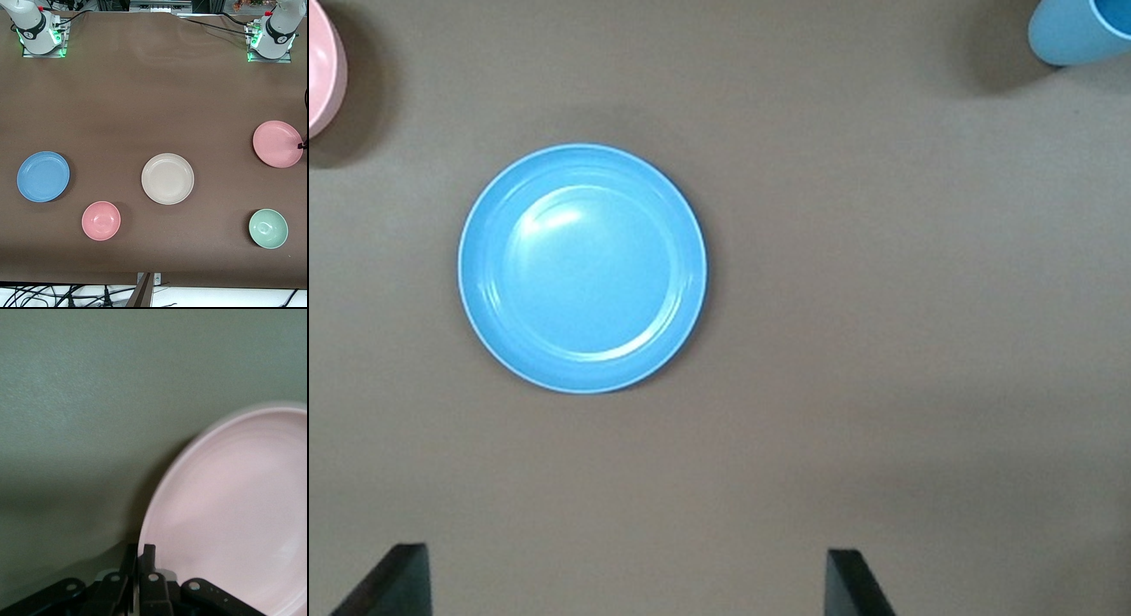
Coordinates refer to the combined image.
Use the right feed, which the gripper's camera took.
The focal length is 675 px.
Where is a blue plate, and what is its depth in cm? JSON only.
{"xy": [582, 265], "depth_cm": 55.1}
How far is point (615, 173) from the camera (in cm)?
53.9
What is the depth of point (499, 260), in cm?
54.8
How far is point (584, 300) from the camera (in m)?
0.553
